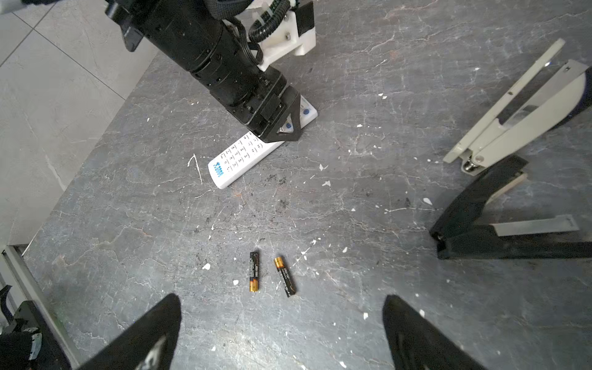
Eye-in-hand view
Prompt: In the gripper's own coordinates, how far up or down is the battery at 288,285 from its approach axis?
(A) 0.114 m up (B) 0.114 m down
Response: B

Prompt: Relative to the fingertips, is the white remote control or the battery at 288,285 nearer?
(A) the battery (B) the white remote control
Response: A

